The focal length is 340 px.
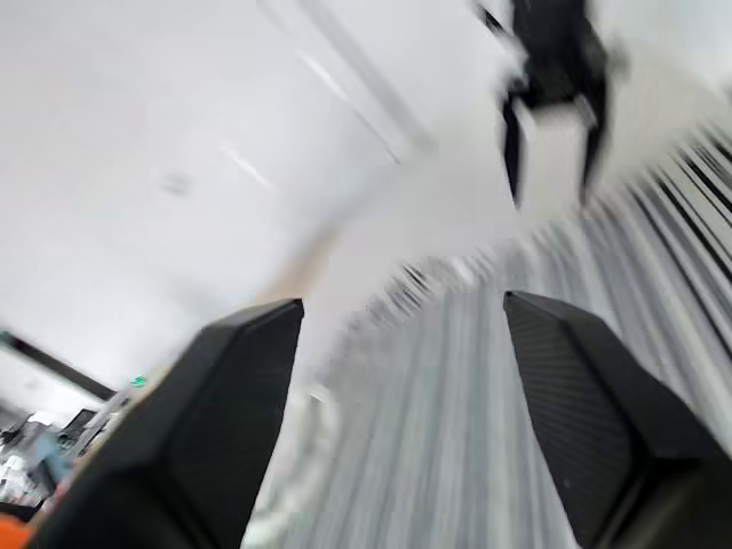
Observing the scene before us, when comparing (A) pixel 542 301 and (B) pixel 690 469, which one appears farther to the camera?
(A) pixel 542 301

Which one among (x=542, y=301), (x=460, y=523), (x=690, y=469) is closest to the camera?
(x=690, y=469)

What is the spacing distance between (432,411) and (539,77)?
31.1 centimetres

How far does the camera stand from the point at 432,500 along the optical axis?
268mm

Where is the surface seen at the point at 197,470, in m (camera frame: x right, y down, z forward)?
(-0.029, 0.028, 0.056)

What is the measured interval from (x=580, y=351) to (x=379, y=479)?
11.69 inches

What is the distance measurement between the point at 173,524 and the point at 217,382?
22 mm

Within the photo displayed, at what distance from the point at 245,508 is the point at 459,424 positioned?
0.260 metres

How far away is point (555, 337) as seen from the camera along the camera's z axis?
0.072 m

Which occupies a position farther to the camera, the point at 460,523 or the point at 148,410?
the point at 460,523

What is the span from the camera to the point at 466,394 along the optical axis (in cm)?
31.8

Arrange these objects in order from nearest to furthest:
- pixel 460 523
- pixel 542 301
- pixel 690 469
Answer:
pixel 690 469 < pixel 542 301 < pixel 460 523

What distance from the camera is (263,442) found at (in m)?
0.076

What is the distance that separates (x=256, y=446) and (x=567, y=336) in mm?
67

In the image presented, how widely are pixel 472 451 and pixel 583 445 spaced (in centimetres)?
23.6

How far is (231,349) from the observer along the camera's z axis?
0.066 meters

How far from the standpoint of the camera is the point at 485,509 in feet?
0.782

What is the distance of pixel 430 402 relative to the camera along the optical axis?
1.113ft

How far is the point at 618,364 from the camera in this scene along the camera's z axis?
0.061 m

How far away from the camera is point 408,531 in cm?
26.2

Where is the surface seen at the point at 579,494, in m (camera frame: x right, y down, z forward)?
(0.037, 0.037, 0.064)

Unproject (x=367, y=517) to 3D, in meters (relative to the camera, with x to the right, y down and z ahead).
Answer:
(-0.010, 0.190, 0.294)
